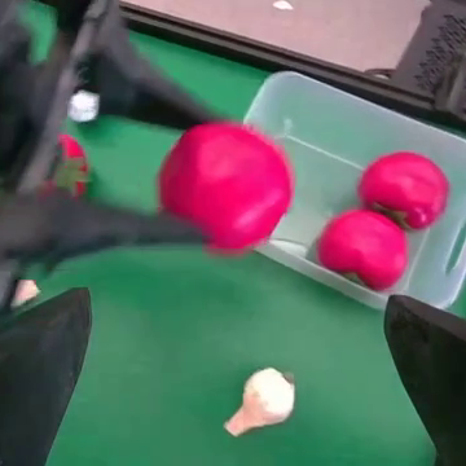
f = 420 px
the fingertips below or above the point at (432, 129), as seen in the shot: below
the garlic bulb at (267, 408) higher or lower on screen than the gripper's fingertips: lower
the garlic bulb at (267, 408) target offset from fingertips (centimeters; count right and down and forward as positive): (4, 18, 16)
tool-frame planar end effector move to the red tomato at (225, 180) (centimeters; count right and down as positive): (0, -1)
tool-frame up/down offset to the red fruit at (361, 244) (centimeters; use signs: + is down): 6
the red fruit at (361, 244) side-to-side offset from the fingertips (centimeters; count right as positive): 11
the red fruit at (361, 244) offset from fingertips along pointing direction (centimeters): 20
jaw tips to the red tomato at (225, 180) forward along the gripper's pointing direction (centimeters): 9
